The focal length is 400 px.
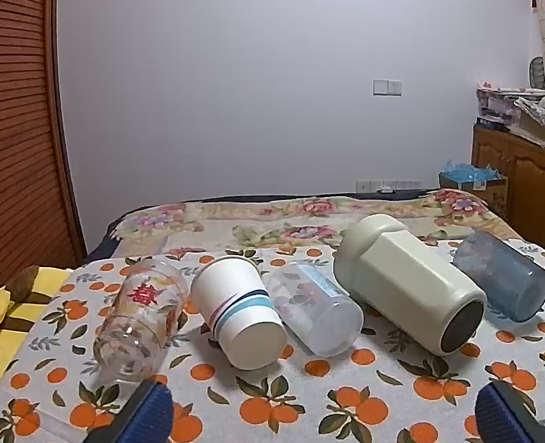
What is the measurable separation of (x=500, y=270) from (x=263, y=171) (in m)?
2.014

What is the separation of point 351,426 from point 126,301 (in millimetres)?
204

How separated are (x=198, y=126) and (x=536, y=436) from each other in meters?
2.265

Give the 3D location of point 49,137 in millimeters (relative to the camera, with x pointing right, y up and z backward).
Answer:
(-720, 288, -1133)

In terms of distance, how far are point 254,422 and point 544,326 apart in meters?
0.308

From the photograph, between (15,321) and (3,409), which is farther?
(15,321)

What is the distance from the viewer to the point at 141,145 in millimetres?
2211

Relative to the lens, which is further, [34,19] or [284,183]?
[284,183]

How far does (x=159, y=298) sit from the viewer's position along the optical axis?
1.095ft

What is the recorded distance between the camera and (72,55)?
6.524 feet

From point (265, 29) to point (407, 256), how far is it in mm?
2026

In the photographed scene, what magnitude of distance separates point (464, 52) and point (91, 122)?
88.00 inches

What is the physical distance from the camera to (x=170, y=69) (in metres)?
2.079

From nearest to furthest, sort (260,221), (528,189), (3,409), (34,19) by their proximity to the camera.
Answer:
(3,409) < (34,19) < (260,221) < (528,189)

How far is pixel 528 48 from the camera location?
2084mm

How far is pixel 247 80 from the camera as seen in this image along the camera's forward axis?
213.4 cm

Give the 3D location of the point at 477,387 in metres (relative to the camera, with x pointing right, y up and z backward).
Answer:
(0.164, -0.132, -0.273)

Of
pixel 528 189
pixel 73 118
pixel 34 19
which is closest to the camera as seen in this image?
pixel 34 19

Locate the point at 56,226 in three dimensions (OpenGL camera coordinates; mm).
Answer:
(-692, 6, -1155)

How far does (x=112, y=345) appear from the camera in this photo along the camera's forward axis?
285mm

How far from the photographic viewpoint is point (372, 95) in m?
2.196

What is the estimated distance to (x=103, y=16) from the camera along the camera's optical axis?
192.7 cm
